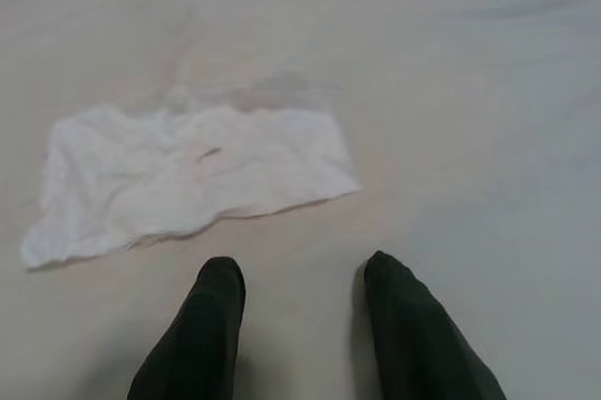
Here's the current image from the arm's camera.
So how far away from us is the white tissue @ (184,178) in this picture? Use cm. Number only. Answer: 12.0
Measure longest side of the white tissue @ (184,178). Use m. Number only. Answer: 0.082
